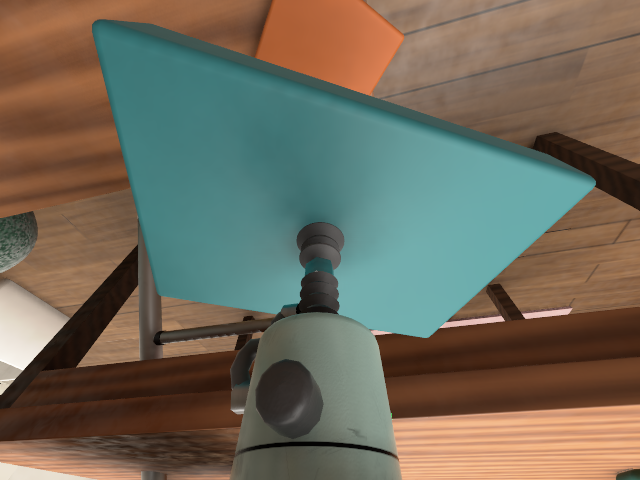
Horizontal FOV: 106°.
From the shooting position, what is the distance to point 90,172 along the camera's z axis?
1.189 ft

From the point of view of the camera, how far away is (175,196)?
10.9 cm

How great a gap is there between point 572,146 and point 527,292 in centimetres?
95.0

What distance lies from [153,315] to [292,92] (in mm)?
761

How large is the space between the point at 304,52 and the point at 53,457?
0.84 m

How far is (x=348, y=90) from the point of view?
103 mm

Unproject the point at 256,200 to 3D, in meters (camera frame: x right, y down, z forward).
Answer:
(-0.029, -0.018, 0.110)

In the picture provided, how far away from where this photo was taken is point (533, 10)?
2.068 feet

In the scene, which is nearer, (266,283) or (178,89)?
(178,89)

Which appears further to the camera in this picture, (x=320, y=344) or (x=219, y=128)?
(x=219, y=128)

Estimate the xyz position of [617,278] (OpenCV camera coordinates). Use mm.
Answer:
(1579, 204, 1282)

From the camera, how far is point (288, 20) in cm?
23.8

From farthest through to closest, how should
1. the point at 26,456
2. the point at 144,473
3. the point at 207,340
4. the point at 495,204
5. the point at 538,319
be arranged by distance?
the point at 207,340 > the point at 144,473 > the point at 26,456 > the point at 538,319 > the point at 495,204

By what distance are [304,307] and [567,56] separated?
108.1 cm

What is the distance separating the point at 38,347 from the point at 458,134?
2208 millimetres

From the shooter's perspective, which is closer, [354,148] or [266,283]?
[354,148]

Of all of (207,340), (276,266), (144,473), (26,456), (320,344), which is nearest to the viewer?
(320,344)

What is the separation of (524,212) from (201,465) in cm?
74.0

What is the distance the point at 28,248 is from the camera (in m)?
0.81

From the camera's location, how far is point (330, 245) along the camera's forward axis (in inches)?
4.33

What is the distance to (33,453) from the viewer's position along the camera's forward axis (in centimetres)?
45.6

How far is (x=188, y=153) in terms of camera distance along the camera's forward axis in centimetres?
9.7

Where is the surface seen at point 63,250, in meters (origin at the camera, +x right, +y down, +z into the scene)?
(-1.257, 0.051, 1.184)
